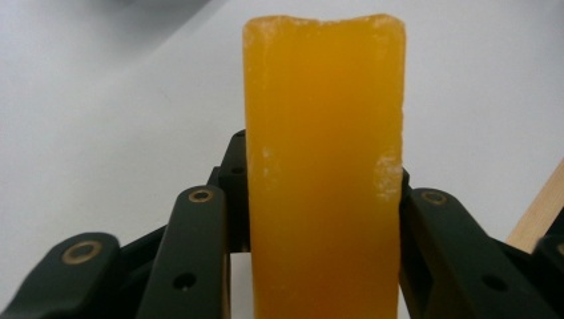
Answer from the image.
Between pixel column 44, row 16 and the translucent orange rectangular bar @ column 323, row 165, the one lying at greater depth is pixel column 44, row 16.
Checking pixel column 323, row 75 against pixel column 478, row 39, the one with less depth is pixel column 323, row 75.
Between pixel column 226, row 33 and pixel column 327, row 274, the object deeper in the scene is pixel column 226, row 33.
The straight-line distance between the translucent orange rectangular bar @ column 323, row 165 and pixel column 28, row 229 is 173 mm.
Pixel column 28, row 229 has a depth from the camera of 154 mm.
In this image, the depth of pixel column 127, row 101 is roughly 174 mm.
